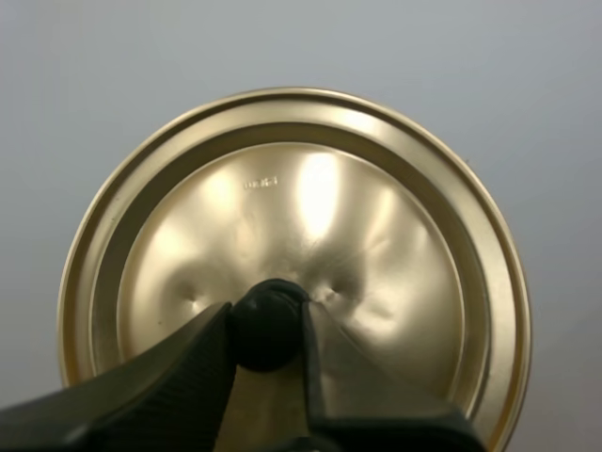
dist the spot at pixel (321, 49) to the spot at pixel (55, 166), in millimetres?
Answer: 327 mm
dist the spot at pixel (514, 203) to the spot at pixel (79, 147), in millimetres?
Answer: 493 mm
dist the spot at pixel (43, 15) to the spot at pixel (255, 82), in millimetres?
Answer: 260 mm
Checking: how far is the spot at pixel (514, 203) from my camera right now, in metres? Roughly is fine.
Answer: 0.41 m
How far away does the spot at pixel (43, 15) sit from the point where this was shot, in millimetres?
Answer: 415 mm
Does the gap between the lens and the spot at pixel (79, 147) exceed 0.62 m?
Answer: nope
